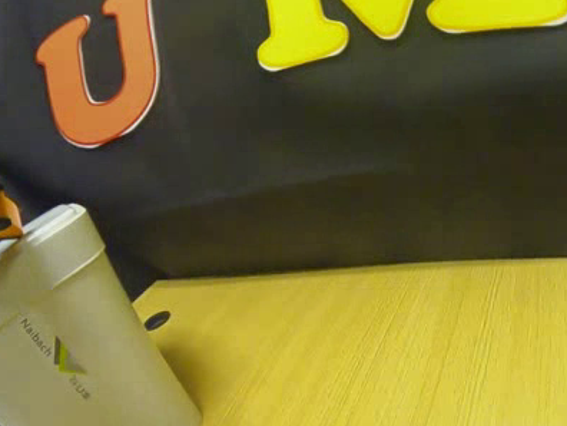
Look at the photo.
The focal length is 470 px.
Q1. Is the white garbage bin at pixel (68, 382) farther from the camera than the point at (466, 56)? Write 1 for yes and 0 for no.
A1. 0

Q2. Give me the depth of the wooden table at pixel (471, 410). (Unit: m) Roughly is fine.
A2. 0.35 m

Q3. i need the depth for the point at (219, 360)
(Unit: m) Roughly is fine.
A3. 0.58 m

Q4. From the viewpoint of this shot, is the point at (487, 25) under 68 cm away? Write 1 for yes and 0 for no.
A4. 1

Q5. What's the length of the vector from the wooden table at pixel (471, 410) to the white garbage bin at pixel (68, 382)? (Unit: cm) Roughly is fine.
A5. 39 cm

